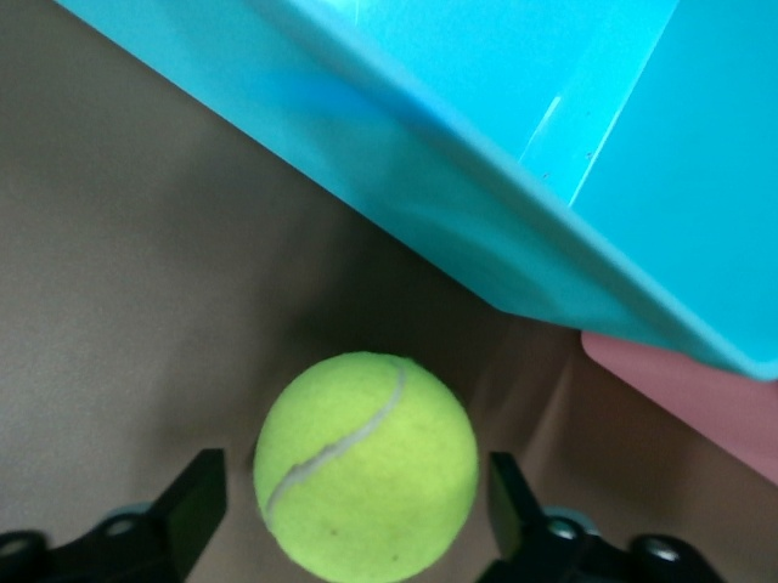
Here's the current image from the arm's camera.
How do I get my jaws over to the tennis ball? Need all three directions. 4 mm right / 22 mm up / 43 mm back
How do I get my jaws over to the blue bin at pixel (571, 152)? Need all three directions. 95 mm right / 118 mm up / 67 mm forward
